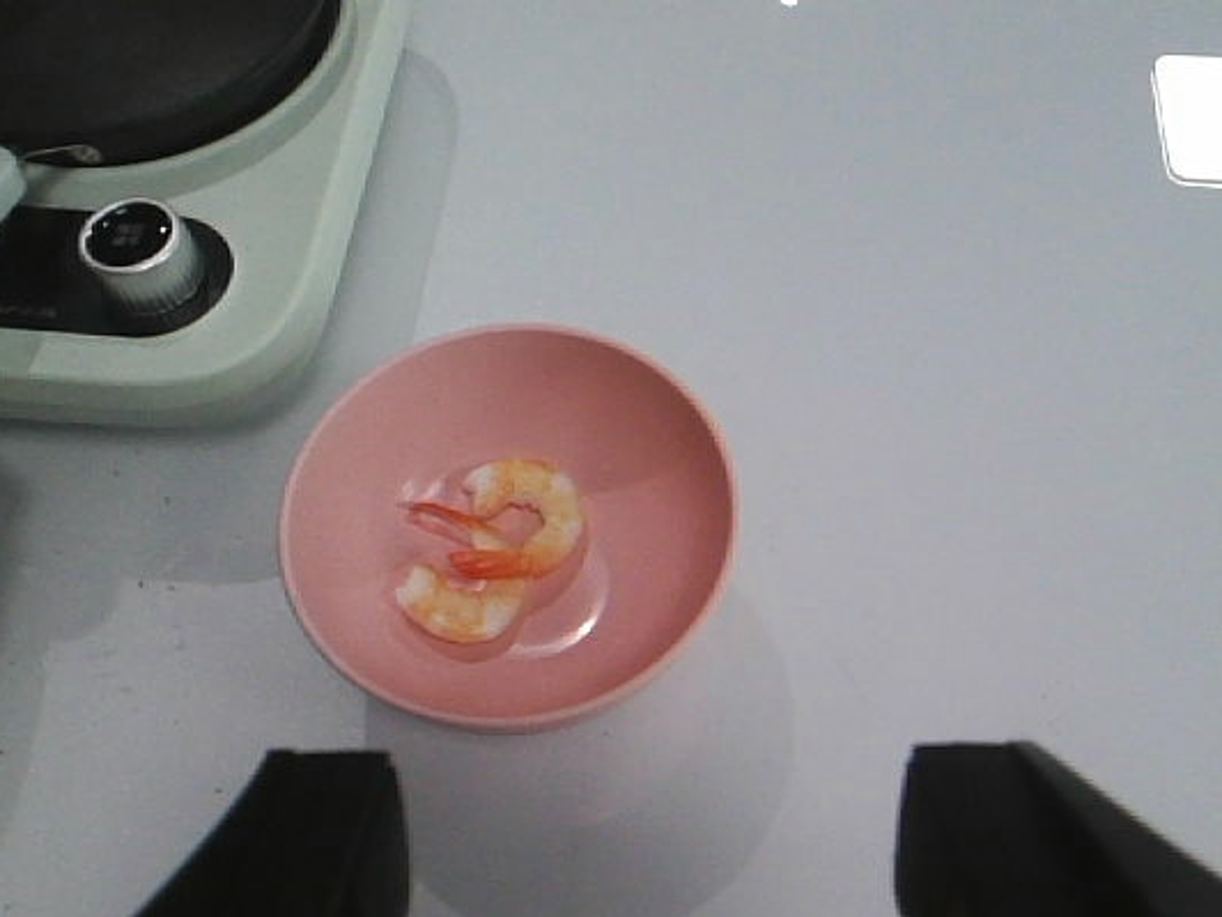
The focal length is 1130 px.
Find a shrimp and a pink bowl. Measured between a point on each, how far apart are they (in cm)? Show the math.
Shrimp: pixel (504, 483), depth ≈ 37.7 cm
Pink bowl: pixel (575, 401), depth ≈ 37.1 cm
Offset across the image ≈ 3.6 cm
Depth offset = 37.7 - 37.1 = 0.6 cm
Straight-line distance = √(offset across the image² + depth offset²) = √(3.6² + 0.6²) = 3.6 cm
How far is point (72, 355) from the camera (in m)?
0.358
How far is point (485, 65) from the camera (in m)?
0.506
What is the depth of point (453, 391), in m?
0.367
